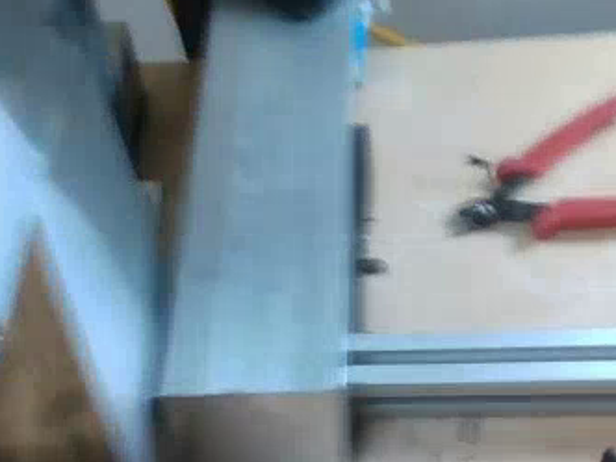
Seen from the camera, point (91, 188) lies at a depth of 42 centimetres.
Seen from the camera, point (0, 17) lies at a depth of 33 centimetres.
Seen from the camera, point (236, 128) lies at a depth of 59 centimetres.
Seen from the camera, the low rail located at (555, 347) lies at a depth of 54 centimetres.
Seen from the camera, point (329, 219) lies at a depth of 54 centimetres.
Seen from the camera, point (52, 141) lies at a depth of 38 centimetres.
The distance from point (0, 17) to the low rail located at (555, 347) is 31 centimetres.
